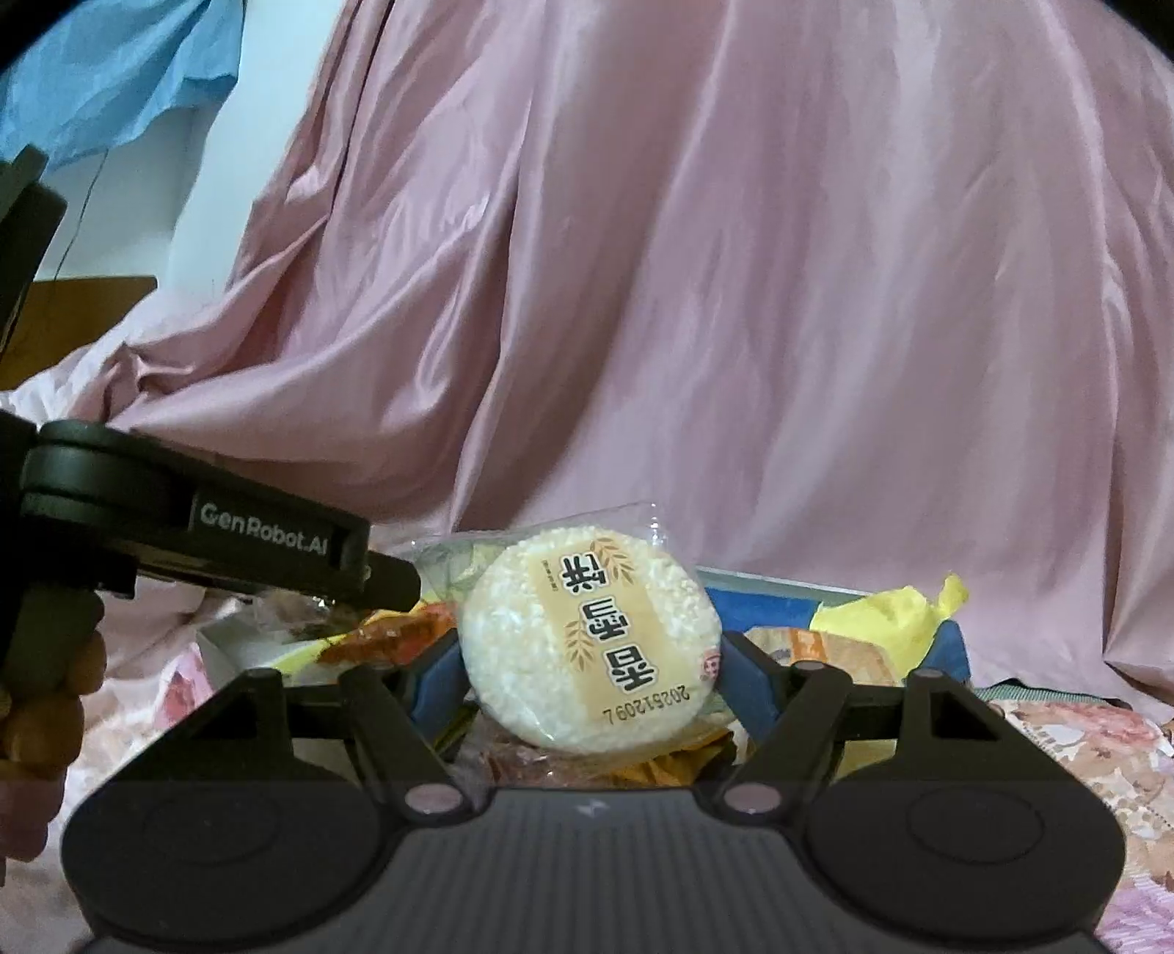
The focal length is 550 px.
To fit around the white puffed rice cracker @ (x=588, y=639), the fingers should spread 6 cm.
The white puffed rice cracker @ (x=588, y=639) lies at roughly 12 cm from the camera.
